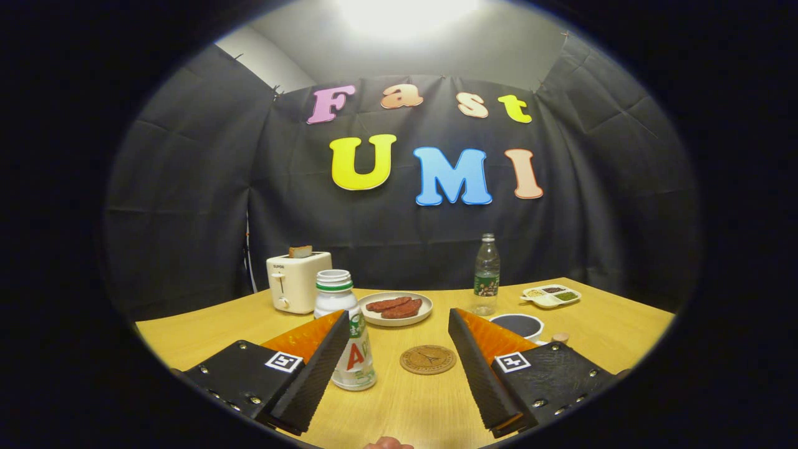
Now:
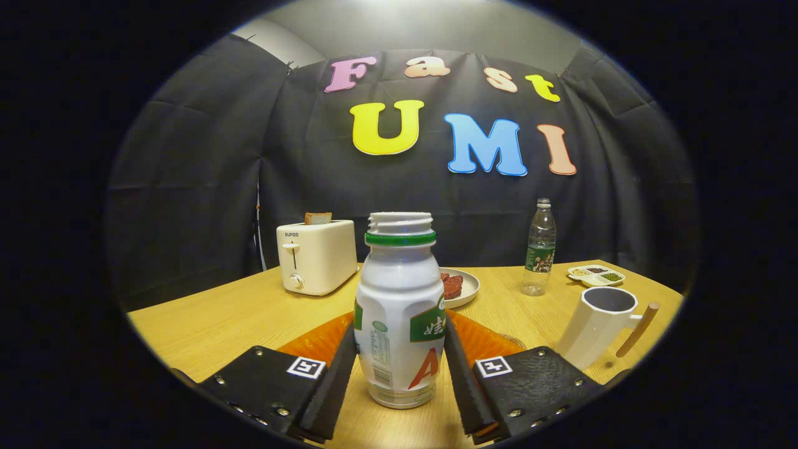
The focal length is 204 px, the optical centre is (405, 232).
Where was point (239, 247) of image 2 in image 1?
[231, 270]
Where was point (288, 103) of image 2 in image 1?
[274, 134]
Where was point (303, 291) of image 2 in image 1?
[289, 310]
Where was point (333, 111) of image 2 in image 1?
[314, 144]
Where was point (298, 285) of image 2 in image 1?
[285, 306]
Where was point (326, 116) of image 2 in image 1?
[308, 149]
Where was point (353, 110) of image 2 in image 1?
[332, 144]
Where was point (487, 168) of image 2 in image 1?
[453, 199]
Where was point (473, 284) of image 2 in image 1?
[428, 306]
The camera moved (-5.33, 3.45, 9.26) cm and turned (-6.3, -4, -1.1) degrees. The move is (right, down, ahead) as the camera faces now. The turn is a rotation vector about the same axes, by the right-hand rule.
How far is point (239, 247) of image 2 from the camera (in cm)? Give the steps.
In image 1: (231, 270)
Lens distortion: too large to triangulate
Depth by eye: about 65.2 cm
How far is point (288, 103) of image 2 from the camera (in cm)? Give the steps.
In image 1: (274, 134)
Lens distortion: too large to triangulate
Depth by eye: about 70.6 cm
